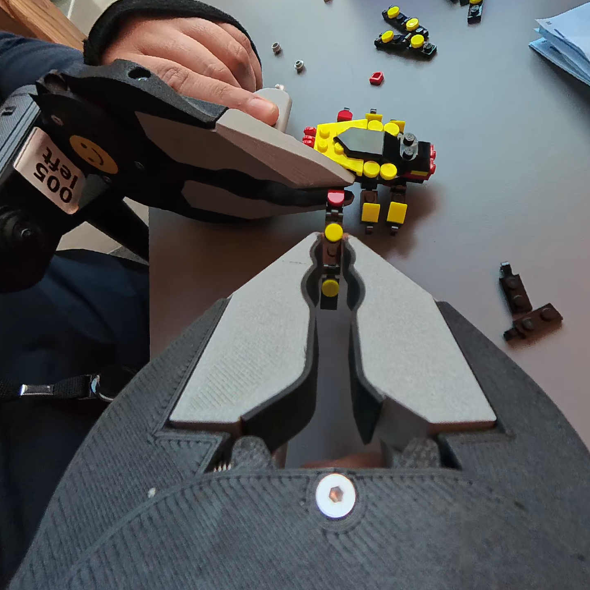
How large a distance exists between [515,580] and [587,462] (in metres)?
0.027

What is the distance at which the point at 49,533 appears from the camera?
0.187ft

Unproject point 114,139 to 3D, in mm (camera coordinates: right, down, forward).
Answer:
(-87, -78, 170)

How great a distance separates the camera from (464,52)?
0.178 metres

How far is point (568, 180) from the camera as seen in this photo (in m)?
0.132

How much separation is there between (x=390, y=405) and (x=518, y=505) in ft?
0.083

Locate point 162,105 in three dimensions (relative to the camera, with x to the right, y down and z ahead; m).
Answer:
(-0.055, -0.081, 0.142)

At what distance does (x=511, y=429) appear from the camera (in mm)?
61

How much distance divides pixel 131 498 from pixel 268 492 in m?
0.023

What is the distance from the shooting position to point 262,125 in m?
0.145

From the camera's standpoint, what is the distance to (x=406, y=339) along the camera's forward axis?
81mm

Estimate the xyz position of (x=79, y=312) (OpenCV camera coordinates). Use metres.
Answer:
(-0.155, 0.010, 0.268)

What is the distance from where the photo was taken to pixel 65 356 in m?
0.250

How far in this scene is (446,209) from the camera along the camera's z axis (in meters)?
0.156

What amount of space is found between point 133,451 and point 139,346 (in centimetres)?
22.7

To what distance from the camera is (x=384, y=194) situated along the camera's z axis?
0.173 metres
